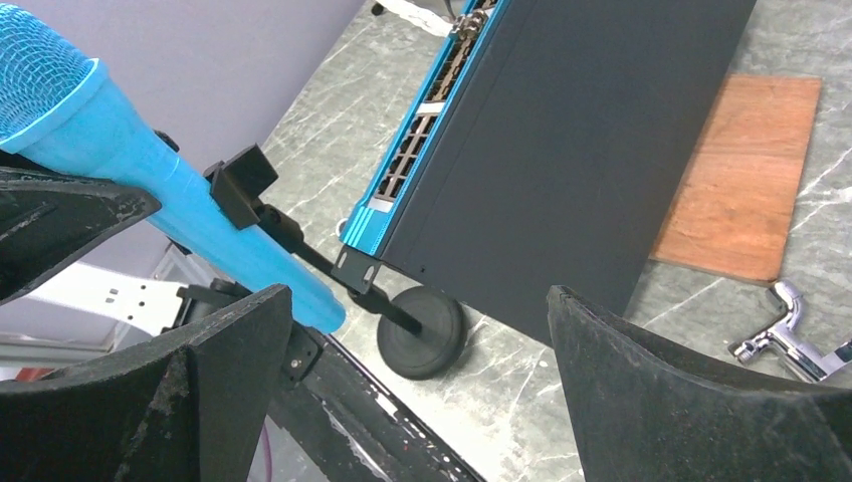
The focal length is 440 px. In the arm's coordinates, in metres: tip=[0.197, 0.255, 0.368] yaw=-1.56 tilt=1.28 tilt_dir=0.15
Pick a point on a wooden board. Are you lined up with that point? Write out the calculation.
Wooden board: at (749, 171)
Spot straight below the gripper: (571, 373)
Error right in the picture ≈ 0.195 m
Error up in the picture ≈ 0.187 m
Picture right, in the arm's axes = (cos(yaw), sin(yaw)) = (cos(-1.56), sin(-1.56)) = (0.011, -1.000)
Picture up, in the arm's axes = (-sin(yaw), cos(yaw)) = (1.000, 0.011)
Move = error right * picture right + error up * picture up = 0.195 * (0.011, -1.000) + 0.187 * (1.000, 0.011) = (0.189, -0.193) m
Target = tip + move = (0.197, 0.255) + (0.189, -0.193) = (0.386, 0.062) m
Length of the move = sqrt(0.189^2 + (-0.193)^2) = 0.270 m
Lined up (within 0.02 m)? 0.270 >= 0.02, so no
